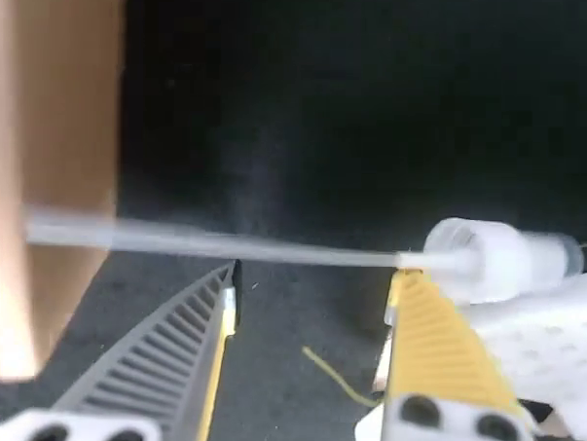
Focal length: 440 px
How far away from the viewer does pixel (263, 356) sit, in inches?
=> about 6.6 in
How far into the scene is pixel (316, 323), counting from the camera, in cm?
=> about 16.2 cm
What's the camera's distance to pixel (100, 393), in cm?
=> about 8.2 cm
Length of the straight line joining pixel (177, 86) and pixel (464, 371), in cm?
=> about 10.4 cm
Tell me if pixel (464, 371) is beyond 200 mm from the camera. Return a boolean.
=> false
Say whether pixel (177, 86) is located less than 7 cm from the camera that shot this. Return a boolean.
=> false
